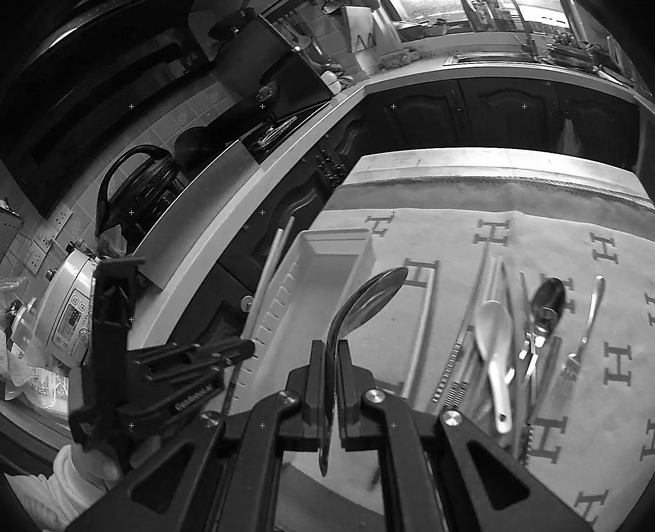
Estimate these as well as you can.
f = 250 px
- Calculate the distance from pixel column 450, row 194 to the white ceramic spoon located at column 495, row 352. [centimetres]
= 24.9
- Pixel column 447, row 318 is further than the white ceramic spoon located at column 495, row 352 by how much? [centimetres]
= 5.3
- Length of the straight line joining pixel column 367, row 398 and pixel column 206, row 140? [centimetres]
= 106.9
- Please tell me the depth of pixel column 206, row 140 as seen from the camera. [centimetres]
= 80.0
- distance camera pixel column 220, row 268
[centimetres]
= 45.2
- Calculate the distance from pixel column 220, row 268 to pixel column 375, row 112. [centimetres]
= 80.9
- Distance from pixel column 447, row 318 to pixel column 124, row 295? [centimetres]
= 27.3
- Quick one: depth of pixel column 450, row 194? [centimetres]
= 33.4
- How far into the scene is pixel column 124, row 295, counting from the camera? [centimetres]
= 10.7
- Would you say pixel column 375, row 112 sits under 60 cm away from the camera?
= no
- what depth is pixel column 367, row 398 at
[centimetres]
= 7.6
